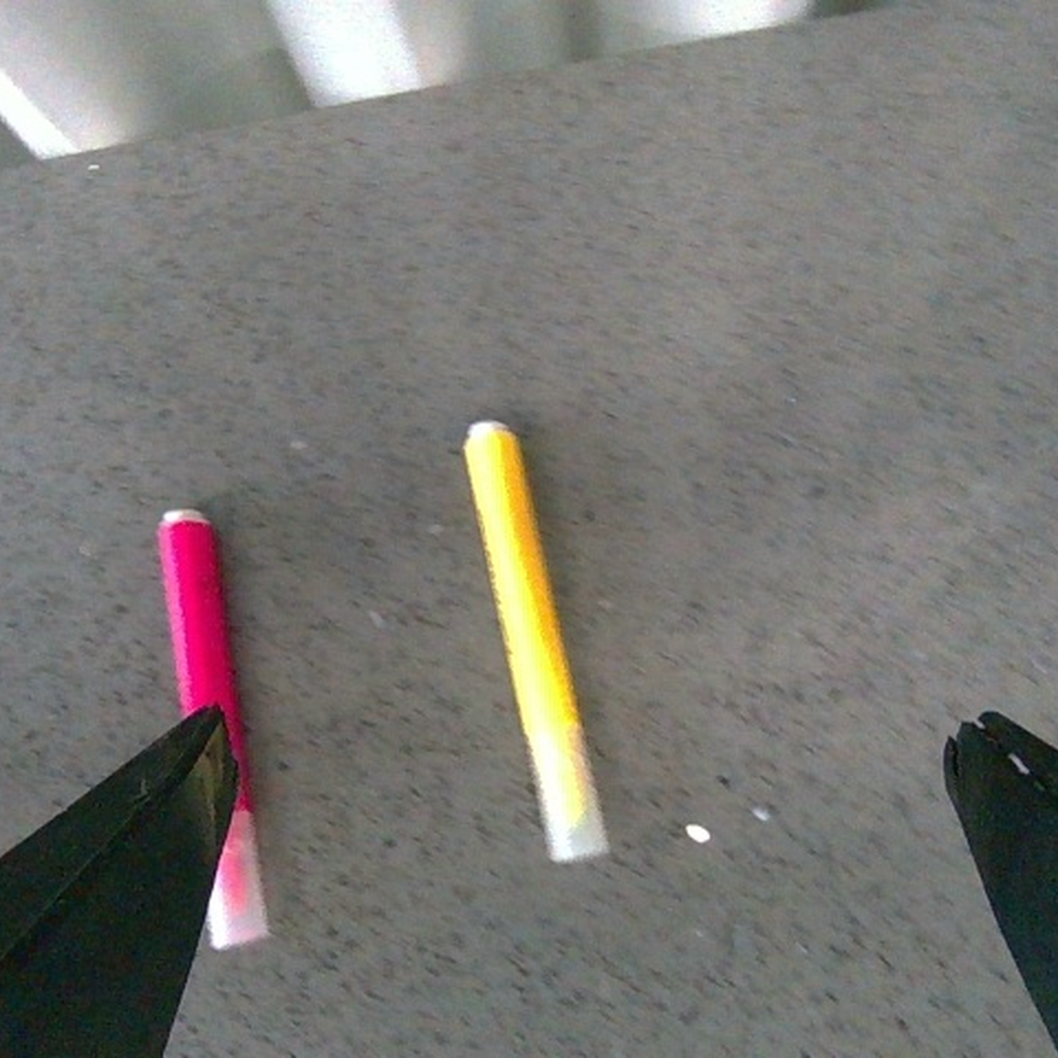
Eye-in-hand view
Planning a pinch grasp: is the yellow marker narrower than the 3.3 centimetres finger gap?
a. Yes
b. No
a
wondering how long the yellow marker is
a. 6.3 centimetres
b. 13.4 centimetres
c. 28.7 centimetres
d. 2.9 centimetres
b
